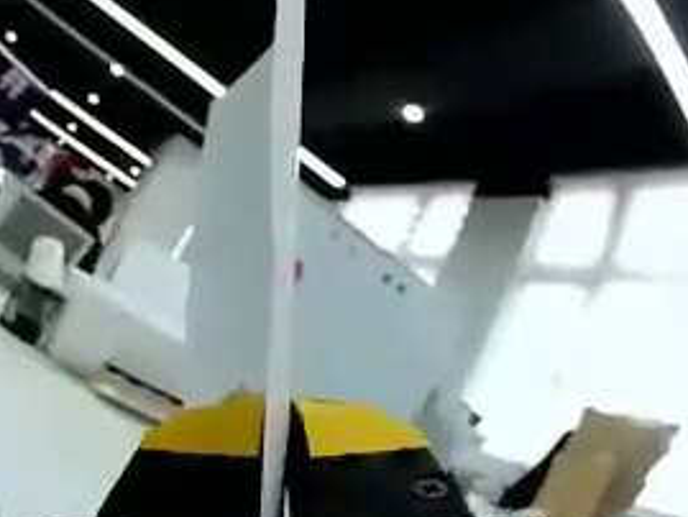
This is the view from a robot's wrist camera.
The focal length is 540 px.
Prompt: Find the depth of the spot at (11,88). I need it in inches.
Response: 100.7 in

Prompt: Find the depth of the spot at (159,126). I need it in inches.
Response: 189.3 in

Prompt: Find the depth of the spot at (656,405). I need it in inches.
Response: 85.7 in

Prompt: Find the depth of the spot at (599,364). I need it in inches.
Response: 99.7 in

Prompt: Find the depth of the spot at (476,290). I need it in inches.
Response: 135.6 in

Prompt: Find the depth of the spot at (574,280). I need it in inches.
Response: 114.9 in

